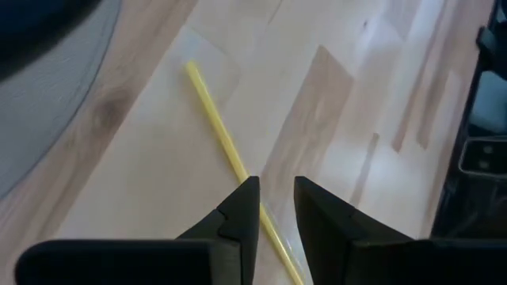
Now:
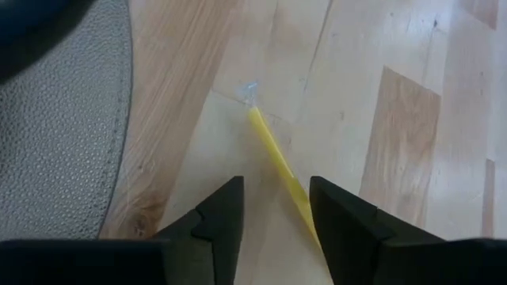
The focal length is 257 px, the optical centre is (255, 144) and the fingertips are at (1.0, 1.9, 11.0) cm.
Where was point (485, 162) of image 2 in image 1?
[372, 135]
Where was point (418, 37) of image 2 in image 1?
[351, 29]
